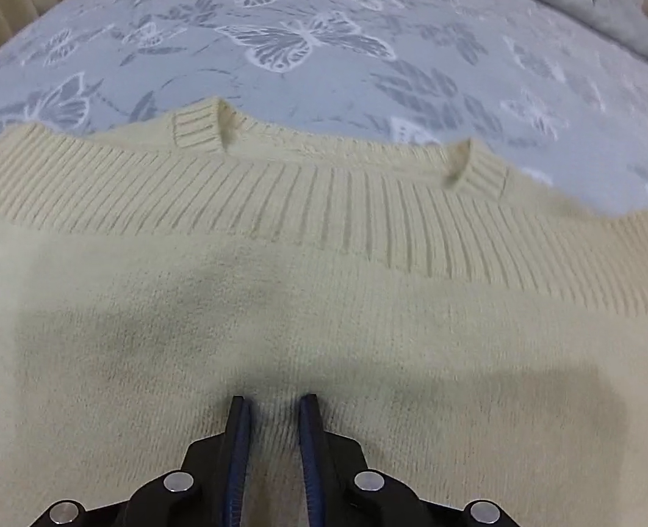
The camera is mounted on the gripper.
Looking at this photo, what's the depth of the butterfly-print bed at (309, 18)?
34.5cm

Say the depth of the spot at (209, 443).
8.5cm

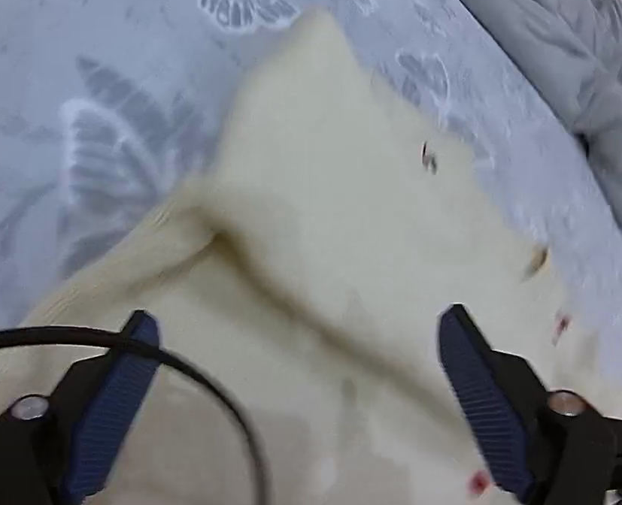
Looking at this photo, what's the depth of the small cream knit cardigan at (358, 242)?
22.7cm

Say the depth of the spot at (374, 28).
39.7cm

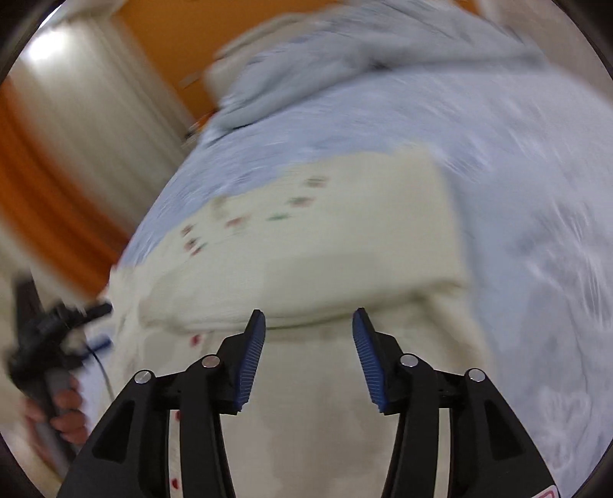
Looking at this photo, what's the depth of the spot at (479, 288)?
14.5cm

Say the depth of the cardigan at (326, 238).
22.9cm

